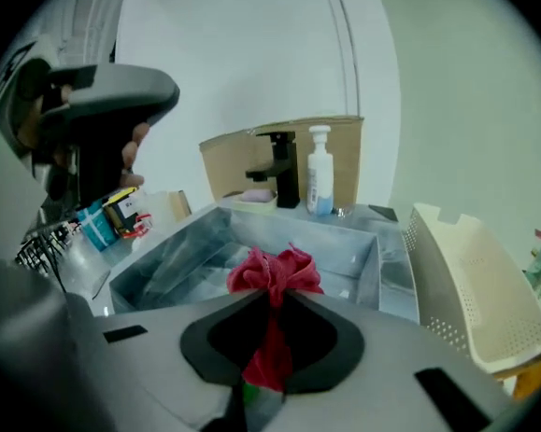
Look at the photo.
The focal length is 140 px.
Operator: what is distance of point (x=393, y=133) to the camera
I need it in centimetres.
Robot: 22.1
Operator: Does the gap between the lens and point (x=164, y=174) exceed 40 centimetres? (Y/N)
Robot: Y
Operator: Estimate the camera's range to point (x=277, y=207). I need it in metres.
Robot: 0.347
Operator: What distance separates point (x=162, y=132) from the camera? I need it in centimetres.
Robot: 69.1
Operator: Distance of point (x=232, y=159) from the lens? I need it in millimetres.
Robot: 493
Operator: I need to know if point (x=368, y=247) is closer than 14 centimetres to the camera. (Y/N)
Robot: N
